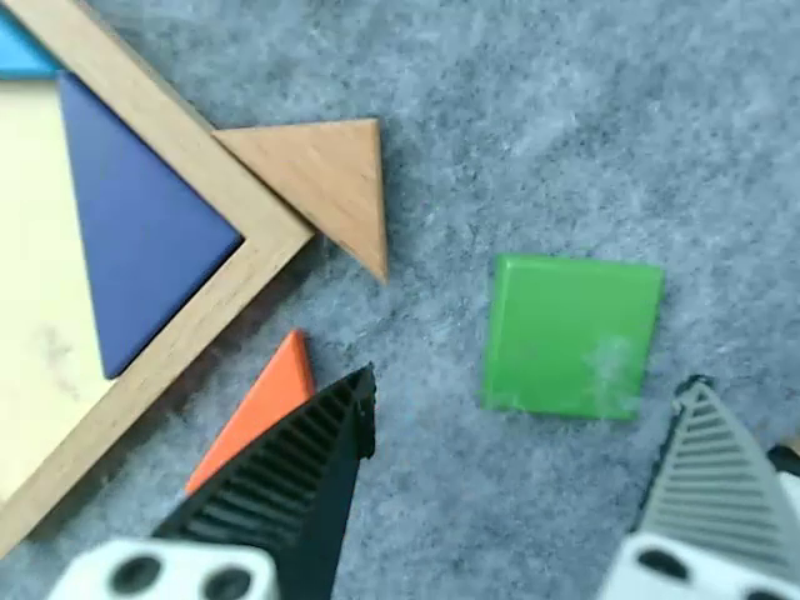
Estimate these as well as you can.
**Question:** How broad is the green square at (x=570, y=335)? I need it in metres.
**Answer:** About 0.035 meters.

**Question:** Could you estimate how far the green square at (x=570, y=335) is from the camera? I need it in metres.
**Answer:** About 0.125 meters.

